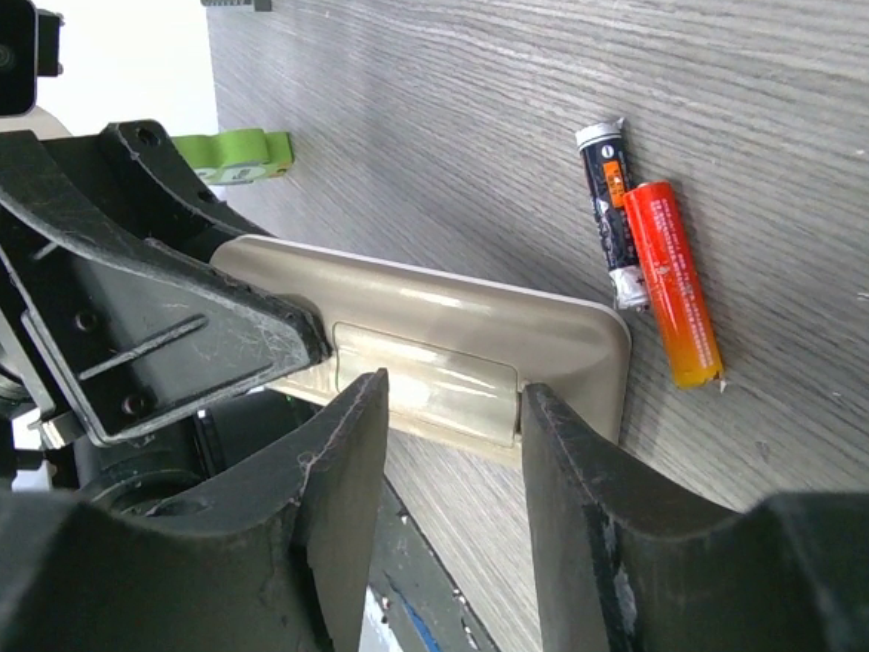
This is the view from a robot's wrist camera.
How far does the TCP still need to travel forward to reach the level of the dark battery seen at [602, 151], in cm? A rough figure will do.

I'd say 4 cm.

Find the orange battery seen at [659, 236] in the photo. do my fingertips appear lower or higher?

In the photo, the fingertips appear lower than the orange battery seen at [659, 236].

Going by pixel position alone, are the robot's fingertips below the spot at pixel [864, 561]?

No.

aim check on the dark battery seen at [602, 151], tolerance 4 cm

No.

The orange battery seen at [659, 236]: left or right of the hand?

Should be right.

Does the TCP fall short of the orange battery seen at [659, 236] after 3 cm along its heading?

No.

